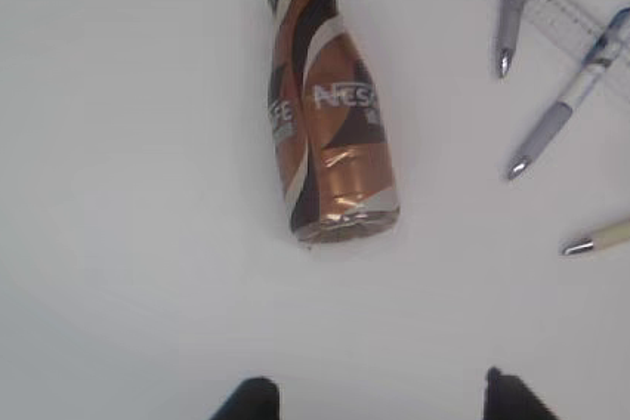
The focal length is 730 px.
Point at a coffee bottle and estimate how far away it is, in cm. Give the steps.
Position in the image: (333, 157)
Edges: (269, 93), (369, 74)
Size in the image = √((369 − 269)² + (93 − 74)²) = 102 px
Real size ≈ 5.1 cm
Distance from the camera = focal length × real size / size in the image = 730 × 5.1 / 102 = 36.5 cm
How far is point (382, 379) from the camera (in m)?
0.39
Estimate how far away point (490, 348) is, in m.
0.40
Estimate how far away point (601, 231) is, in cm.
41.3
